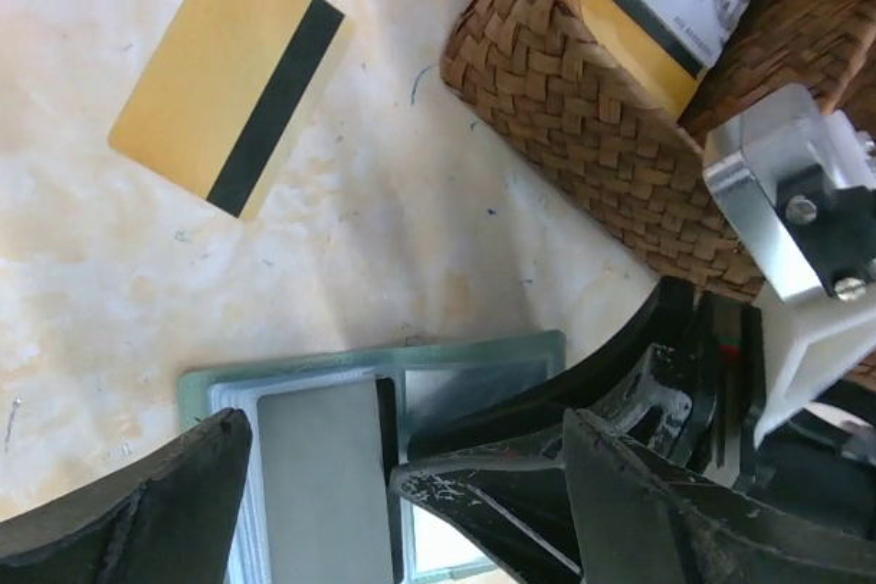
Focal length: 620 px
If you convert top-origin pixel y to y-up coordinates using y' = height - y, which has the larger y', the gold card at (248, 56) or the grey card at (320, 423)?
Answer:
The gold card
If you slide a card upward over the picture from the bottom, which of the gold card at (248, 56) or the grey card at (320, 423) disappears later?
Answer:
The gold card
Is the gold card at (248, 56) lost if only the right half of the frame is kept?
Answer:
Yes
